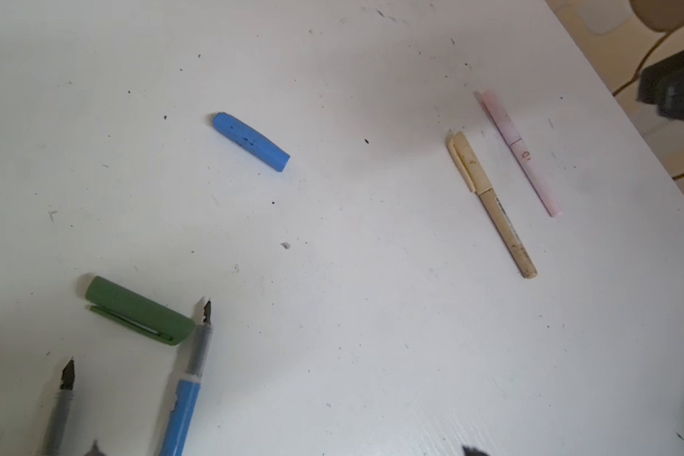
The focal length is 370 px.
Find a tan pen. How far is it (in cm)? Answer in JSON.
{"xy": [472, 171], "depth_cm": 33.5}
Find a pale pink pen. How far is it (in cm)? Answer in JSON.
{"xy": [490, 102], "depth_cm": 38.4}
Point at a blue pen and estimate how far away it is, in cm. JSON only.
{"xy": [187, 390], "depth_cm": 19.5}
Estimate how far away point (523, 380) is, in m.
0.287
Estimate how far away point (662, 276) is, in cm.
39.9
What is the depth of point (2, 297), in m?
0.189
